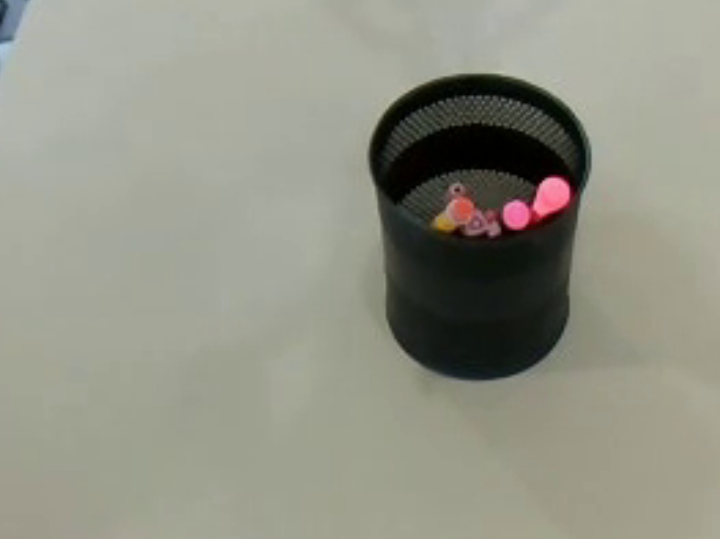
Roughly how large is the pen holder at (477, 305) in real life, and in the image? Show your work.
Real size ≈ 12.5 cm
Opposite edges: (479, 75), (479, 376)
Size in the image = 376 - 75 = 301 px
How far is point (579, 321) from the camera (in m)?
0.421
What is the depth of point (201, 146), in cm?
51.7
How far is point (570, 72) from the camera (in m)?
0.492
